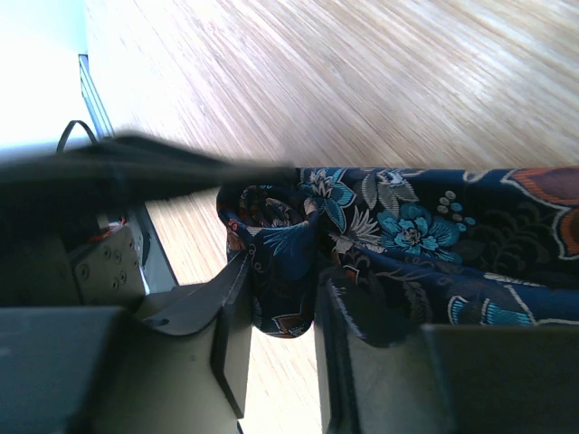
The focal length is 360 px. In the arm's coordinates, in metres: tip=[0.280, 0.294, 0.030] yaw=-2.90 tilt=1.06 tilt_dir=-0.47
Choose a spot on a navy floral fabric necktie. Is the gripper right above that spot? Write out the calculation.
Navy floral fabric necktie: pixel (443, 246)
Spot straight below the gripper: (322, 249)
Error right in the image ≈ 0.064 m
Error up in the image ≈ 0.023 m
Image right, in the arm's axes = (cos(yaw), sin(yaw)) = (cos(-2.90), sin(-2.90)) = (-0.971, -0.239)
Image up, in the arm's axes = (-sin(yaw), cos(yaw)) = (0.239, -0.971)
Move = error right × image right + error up × image up = 0.064 × (-0.971, -0.239) + 0.023 × (0.239, -0.971) = (-0.057, -0.038) m
Target = tip + move = (0.280, 0.294) + (-0.057, -0.038) = (0.223, 0.256) m
Length of the move = √((-0.057)² + (-0.038)²) = 0.069 m
Lined up (within 0.02 m)? 0.069 ≥ 0.02, so no
